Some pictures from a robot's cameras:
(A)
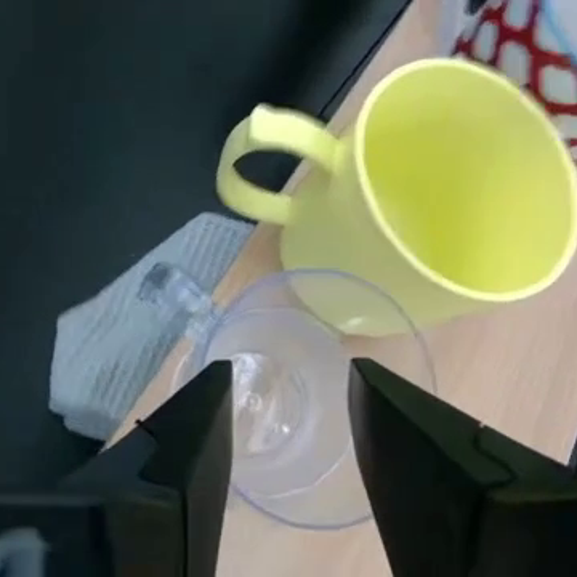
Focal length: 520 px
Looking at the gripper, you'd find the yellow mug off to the right in this shot.
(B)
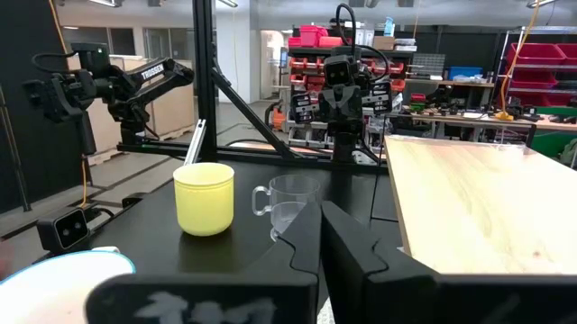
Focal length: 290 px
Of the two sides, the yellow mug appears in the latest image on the left.
